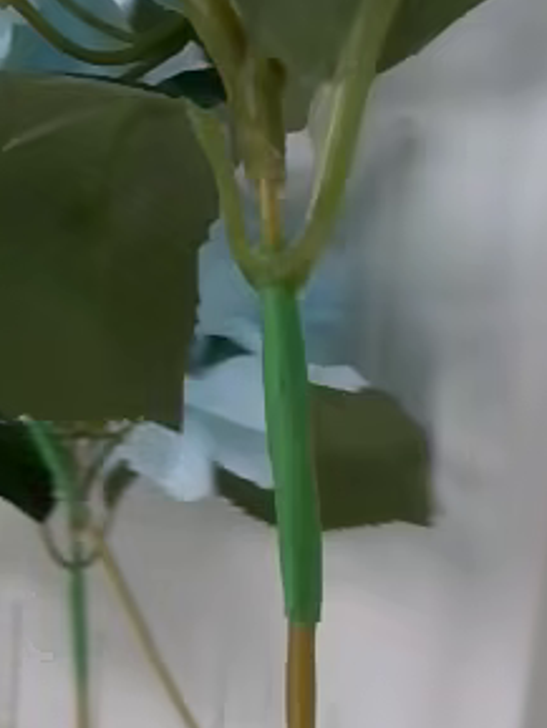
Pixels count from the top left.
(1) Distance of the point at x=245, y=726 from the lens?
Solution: ~12.8 in
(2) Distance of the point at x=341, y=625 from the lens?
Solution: ~12.1 in
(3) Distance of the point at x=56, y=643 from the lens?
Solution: ~15.2 in
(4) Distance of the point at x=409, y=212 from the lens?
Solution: ~11.9 in
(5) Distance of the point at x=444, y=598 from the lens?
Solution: ~11.3 in
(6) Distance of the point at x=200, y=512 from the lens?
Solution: ~13.5 in
